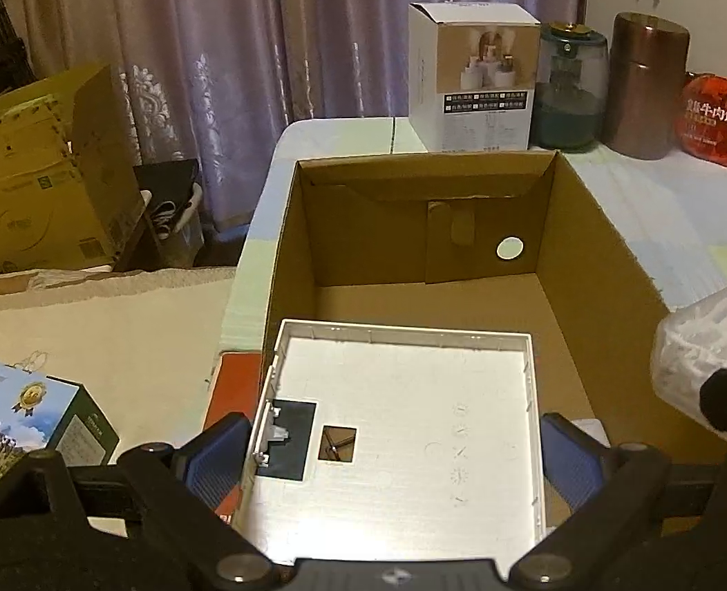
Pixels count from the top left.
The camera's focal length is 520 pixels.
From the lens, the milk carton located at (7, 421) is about 21.3 in away.
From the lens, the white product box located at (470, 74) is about 22.0 in away.
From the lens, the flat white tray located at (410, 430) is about 6.0 in away.
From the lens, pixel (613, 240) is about 11.9 in away.
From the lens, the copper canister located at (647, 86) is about 22.4 in away.
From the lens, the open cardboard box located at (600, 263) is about 12.7 in away.
